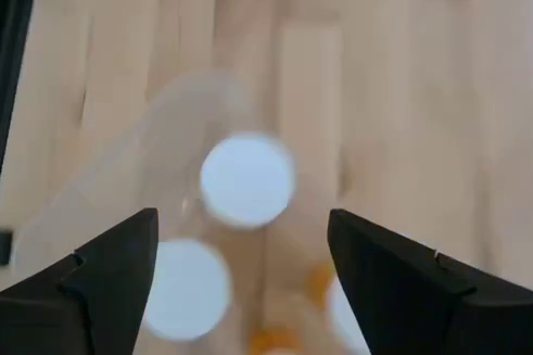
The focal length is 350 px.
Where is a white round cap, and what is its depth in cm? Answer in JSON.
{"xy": [246, 172], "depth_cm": 16.7}
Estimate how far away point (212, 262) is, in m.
0.164
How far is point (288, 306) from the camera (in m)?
0.219
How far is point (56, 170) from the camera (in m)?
0.249
